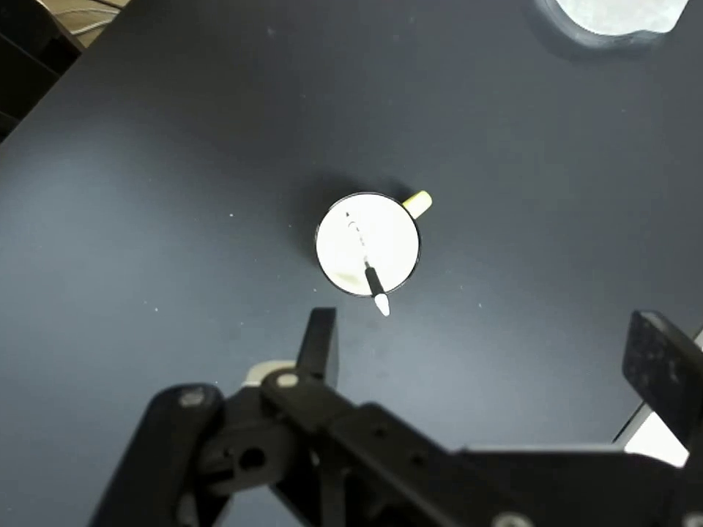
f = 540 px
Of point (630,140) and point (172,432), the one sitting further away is point (630,140).
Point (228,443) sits 11 cm from the camera.
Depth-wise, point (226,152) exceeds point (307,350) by 43 cm.
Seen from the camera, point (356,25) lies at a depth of 57 cm.
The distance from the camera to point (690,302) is 60 cm.
